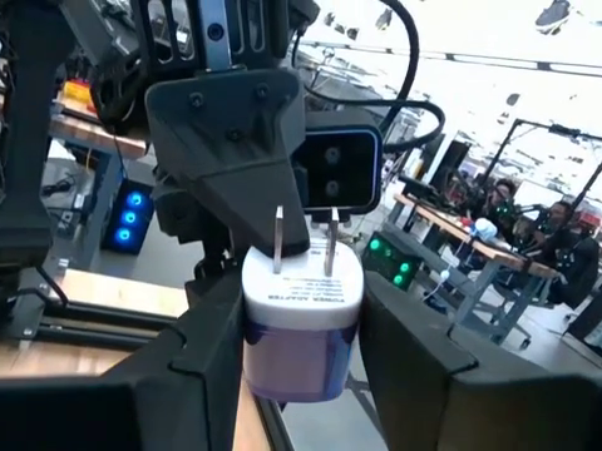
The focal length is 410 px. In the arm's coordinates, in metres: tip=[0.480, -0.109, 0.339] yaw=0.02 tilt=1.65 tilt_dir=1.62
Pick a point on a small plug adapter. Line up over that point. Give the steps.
Small plug adapter: at (299, 318)
Where the gripper would land: (304, 291)
Offset right in the picture ~ -0.003 m
Offset up in the picture ~ -0.017 m
Picture right, in the arm's axes = (cos(yaw), sin(yaw)) = (cos(0.02), sin(0.02)) = (1.000, 0.020)
Picture up, in the arm's axes = (-sin(yaw), cos(yaw)) = (-0.020, 1.000)
Move = offset right * picture right + offset up * picture up = -0.003 * (1.000, 0.020) + (-0.017) * (-0.020, 1.000) = (-0.003, -0.017) m
Goal = tip + move = (0.480, -0.109) + (-0.003, -0.017) = (0.477, -0.126) m
Distance to move = sqrt((-0.003)**2 + (-0.017)**2) = 0.017 m
Lined up before moving (within 0.02 m)? 0.017 < 0.02, so yes
